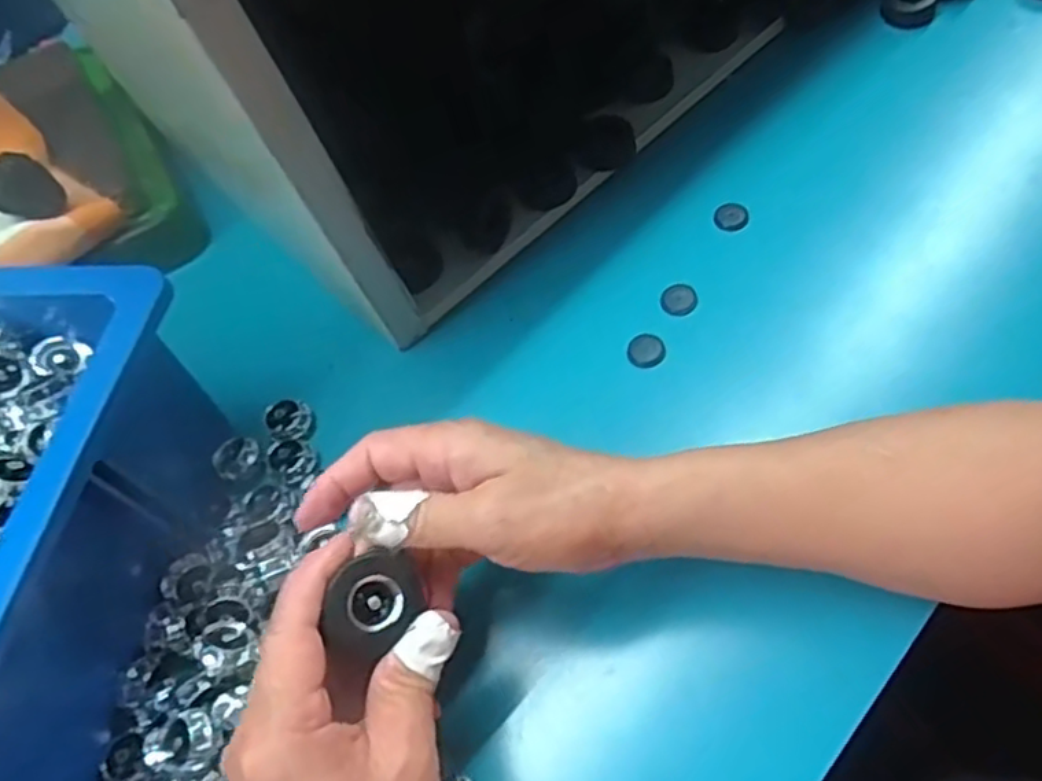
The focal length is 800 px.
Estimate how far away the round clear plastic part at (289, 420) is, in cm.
42.9
